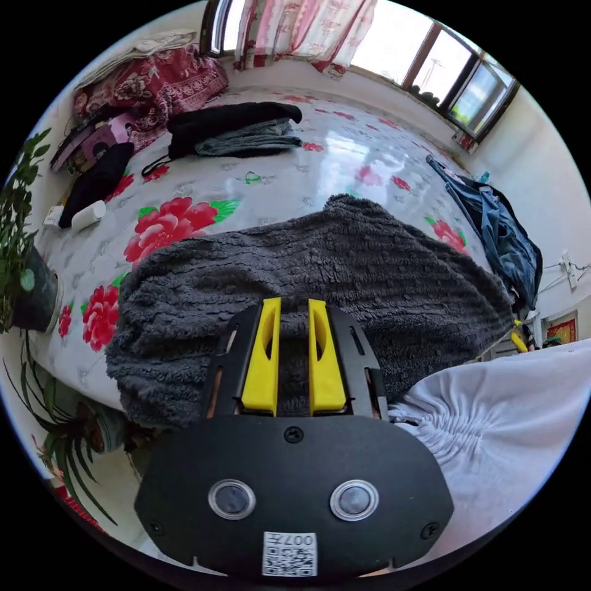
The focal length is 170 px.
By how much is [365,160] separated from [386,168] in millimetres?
80

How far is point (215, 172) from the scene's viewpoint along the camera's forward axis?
30.3cm

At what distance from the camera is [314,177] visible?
1.122 ft

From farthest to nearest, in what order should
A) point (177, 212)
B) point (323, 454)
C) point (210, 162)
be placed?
point (210, 162)
point (177, 212)
point (323, 454)

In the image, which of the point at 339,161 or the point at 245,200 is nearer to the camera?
the point at 245,200

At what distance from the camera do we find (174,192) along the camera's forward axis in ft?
0.885

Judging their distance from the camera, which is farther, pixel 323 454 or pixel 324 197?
pixel 324 197

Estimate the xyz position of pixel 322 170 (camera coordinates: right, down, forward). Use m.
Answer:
(0.063, -0.324, 0.359)

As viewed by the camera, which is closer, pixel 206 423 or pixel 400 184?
pixel 206 423

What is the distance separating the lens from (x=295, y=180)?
32.8cm

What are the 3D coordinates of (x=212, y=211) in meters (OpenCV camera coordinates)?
(-0.152, -0.160, 0.266)

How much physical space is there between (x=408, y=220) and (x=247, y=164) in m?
0.418

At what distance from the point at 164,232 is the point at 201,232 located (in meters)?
0.077

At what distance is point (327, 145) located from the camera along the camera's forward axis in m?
0.421

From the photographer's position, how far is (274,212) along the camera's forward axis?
0.286 meters

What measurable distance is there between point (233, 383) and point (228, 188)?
1.188ft

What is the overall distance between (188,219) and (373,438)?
35.9 centimetres

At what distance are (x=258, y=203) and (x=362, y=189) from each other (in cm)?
26.0

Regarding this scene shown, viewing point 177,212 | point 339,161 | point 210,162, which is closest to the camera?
point 177,212

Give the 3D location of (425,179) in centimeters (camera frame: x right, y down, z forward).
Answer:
(54.0, -50.6, 49.5)

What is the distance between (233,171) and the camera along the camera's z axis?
310mm

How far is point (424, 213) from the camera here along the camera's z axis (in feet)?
1.276

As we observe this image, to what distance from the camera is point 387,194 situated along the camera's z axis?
0.376 meters
